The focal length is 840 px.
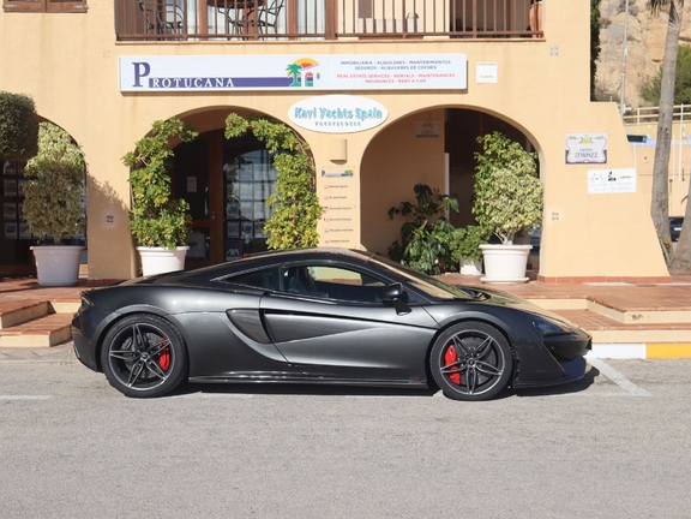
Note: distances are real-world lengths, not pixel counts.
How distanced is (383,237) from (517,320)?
926 centimetres

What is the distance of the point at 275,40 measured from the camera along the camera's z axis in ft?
46.3

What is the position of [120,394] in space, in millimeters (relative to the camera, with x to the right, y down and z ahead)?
(-1810, 1086, 6738)

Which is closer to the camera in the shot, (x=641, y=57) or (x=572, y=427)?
(x=572, y=427)

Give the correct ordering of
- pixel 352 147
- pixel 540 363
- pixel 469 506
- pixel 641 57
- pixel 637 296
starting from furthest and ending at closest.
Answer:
pixel 641 57 > pixel 352 147 > pixel 637 296 > pixel 540 363 > pixel 469 506

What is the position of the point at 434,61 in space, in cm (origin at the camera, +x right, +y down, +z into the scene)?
(139, -307, 1305)

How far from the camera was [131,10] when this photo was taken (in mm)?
13907

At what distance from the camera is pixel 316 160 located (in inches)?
519

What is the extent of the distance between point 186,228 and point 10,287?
2.78 m

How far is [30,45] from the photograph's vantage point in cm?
1304

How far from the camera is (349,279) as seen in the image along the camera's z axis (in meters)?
6.65

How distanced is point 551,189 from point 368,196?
11.8ft

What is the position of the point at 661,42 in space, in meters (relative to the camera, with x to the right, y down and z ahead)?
(28.46, -19.50, 75.62)

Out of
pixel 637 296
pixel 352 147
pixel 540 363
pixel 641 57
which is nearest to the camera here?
pixel 540 363

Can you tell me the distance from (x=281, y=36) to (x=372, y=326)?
779 cm

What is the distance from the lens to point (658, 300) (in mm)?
10462

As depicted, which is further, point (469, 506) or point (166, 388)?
point (166, 388)

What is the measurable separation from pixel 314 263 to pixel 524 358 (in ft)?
5.88

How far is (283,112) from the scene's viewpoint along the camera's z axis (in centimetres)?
1311

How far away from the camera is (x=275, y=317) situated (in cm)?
651

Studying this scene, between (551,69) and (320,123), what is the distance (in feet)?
12.2

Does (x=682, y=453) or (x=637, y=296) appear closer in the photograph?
(x=682, y=453)

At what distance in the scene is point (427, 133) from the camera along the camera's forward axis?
1566 cm
